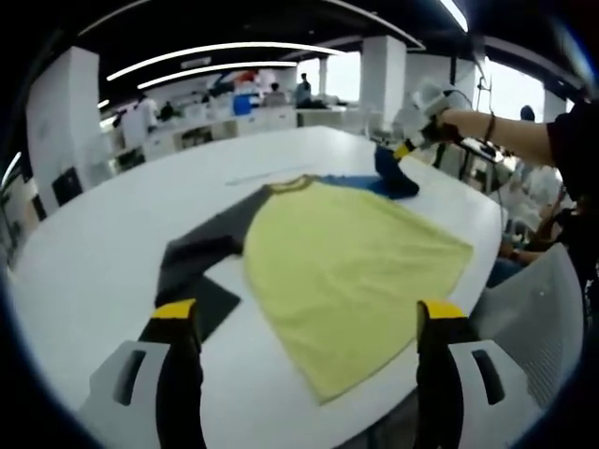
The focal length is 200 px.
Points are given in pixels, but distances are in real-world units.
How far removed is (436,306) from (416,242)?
0.265 m

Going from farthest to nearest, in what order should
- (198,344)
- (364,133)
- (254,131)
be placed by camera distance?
(364,133), (254,131), (198,344)

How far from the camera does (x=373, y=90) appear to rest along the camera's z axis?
12.061ft

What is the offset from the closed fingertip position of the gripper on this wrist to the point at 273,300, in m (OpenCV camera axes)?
(-0.039, 0.052, 0.110)

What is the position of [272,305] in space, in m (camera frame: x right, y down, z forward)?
(-0.042, 0.106, 0.228)

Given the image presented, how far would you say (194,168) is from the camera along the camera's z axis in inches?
24.65

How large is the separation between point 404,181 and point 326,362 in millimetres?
454

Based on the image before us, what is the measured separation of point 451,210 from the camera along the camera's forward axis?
0.412 meters

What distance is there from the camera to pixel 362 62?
3.560 meters

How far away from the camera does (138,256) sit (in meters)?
0.275

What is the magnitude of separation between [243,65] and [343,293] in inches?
275.70

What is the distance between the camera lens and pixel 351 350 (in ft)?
0.586

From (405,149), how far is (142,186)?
0.818 m

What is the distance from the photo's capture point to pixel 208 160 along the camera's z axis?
2.257 feet

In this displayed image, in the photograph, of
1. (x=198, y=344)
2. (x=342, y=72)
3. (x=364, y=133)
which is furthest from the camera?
(x=342, y=72)

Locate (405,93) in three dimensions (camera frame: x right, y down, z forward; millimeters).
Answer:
(2435, -3100, 3714)

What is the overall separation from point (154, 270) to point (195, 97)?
261.99 inches

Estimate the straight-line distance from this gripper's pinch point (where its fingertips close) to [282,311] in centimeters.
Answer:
11.8

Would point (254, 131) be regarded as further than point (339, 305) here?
Yes

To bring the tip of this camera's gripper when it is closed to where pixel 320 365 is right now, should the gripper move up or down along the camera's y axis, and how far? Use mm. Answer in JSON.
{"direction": "down", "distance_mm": 101}

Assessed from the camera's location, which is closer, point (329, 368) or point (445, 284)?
point (329, 368)

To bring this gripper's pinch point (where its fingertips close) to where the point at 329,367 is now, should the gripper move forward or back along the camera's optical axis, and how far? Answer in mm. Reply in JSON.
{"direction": "forward", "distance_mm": 40}

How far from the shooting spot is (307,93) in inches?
164.34

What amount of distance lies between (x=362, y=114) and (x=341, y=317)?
2.764 meters

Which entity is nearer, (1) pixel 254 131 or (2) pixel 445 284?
(2) pixel 445 284

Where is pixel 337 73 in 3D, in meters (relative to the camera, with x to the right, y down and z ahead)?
(0.913, -4.311, 4.680)

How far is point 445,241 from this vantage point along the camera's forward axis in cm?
31.5
